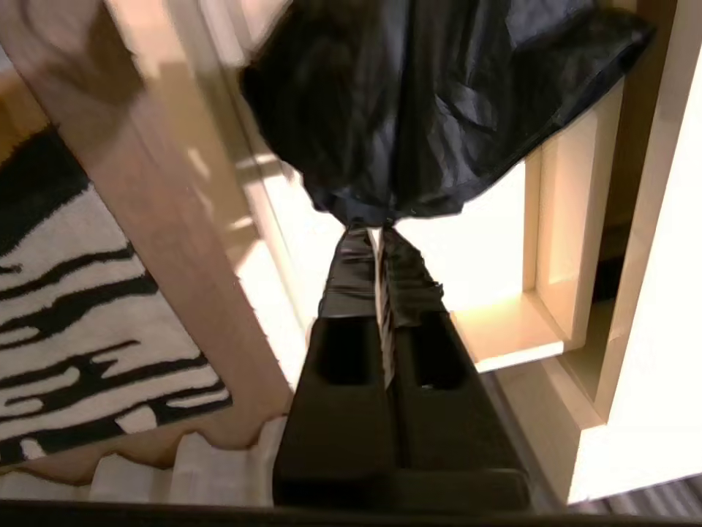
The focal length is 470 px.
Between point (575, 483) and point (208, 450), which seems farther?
point (208, 450)

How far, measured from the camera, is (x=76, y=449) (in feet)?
3.00

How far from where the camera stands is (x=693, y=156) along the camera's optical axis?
21.6 centimetres

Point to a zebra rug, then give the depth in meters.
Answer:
(7, 330), 0.714 meters

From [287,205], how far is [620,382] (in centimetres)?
25.2

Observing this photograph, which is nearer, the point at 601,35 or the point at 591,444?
the point at 601,35

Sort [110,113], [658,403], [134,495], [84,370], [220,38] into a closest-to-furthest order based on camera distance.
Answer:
[220,38] < [658,403] < [110,113] < [84,370] < [134,495]

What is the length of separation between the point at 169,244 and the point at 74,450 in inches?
21.59

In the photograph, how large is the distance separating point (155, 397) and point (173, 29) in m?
0.80

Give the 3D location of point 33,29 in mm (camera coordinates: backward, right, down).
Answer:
(-493, -344, -253)

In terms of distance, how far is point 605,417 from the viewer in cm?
35.0

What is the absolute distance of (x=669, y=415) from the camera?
1.194 feet

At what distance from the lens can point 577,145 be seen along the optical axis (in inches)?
11.19

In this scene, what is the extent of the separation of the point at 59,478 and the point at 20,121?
78.1cm

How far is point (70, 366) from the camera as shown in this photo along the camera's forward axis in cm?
77.9

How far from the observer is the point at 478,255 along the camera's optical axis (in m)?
0.39

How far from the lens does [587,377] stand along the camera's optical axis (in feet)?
1.20

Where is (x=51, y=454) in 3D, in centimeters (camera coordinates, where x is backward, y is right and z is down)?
(-91.0, -60.0, 38.3)

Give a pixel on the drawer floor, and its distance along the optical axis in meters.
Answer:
(489,255), 0.392 meters
